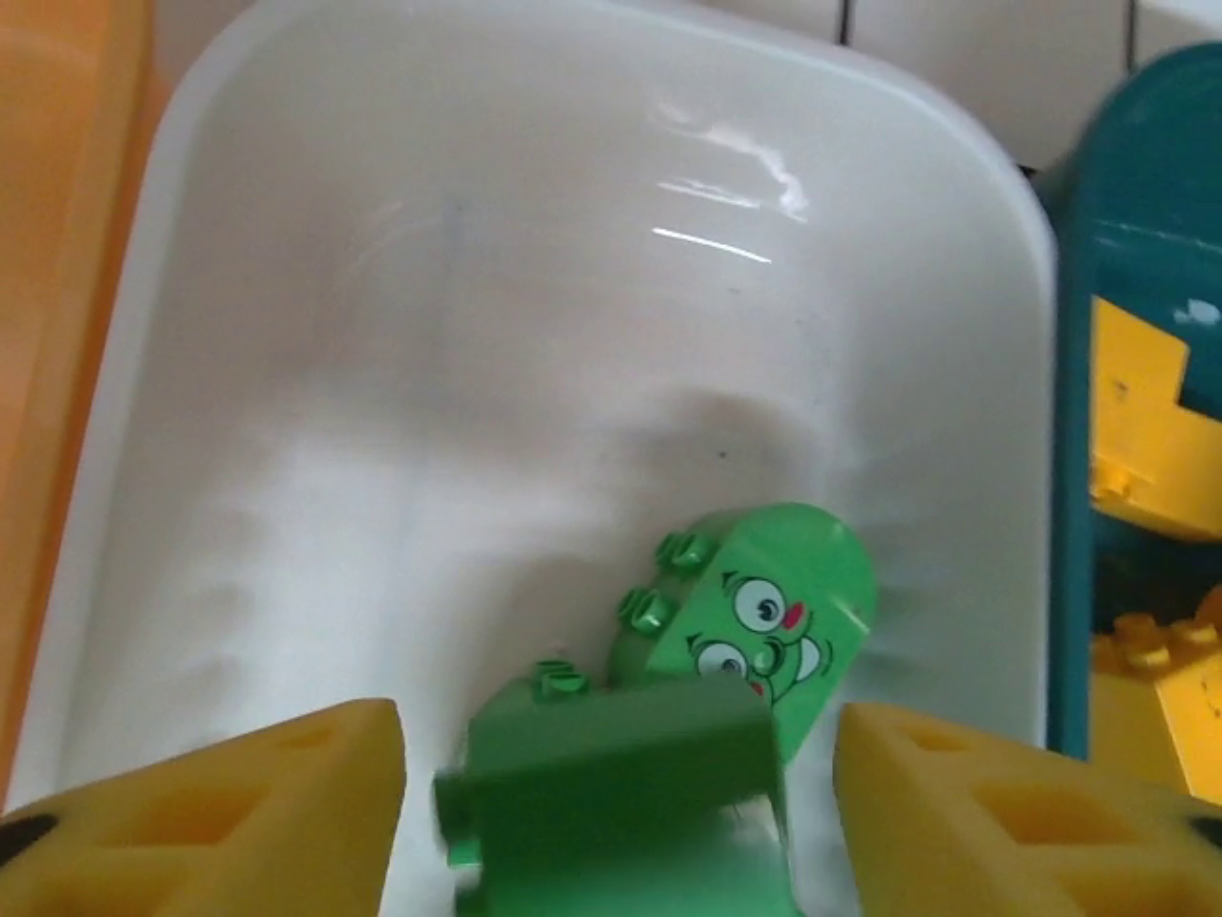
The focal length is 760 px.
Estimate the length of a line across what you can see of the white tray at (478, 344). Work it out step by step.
True size ≈ 15.9 cm
Opposite edges: (85, 448), (1047, 470)
Size in pixels = √((1047 - 85)² + (470 - 448)²) = 962 px
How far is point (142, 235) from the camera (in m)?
0.111
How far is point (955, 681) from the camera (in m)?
0.152
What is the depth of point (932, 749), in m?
0.077
